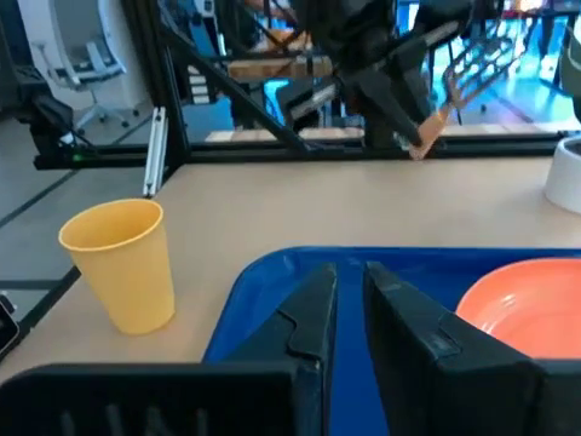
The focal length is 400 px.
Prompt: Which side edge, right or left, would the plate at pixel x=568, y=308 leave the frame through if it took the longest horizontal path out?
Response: left

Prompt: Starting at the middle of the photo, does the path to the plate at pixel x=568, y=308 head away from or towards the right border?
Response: towards

